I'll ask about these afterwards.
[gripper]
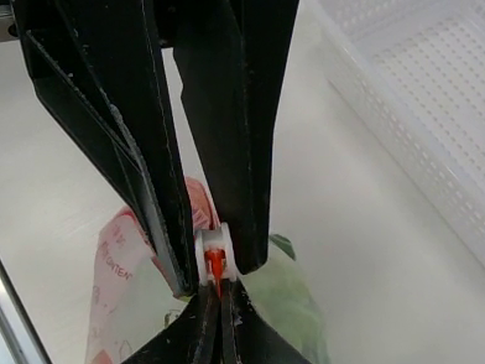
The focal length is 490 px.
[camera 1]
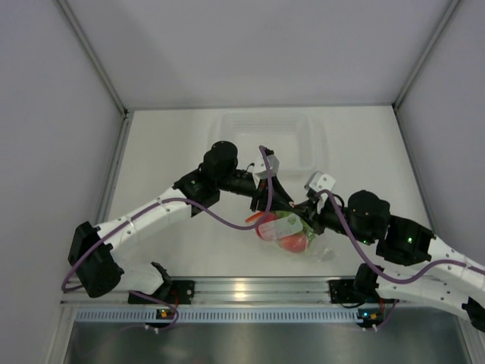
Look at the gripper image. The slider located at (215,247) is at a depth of 5 inches.
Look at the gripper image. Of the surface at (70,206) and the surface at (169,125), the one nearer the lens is the surface at (169,125).
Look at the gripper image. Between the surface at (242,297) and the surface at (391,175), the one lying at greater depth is the surface at (391,175).
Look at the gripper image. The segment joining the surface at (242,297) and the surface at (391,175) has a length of 15 inches.
